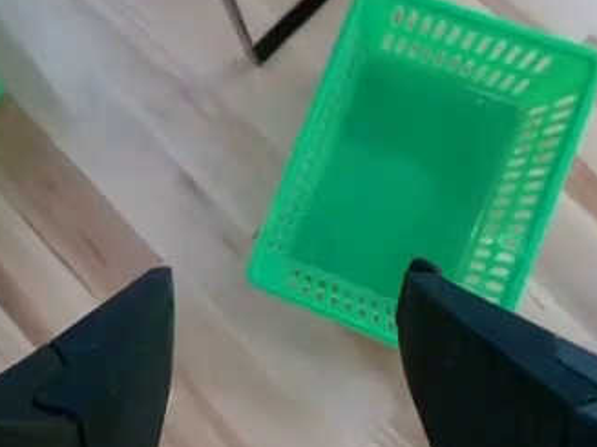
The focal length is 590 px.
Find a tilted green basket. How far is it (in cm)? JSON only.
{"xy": [424, 161], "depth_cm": 31.8}
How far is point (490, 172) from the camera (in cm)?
31.2
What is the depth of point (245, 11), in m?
0.34
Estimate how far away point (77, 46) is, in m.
0.35
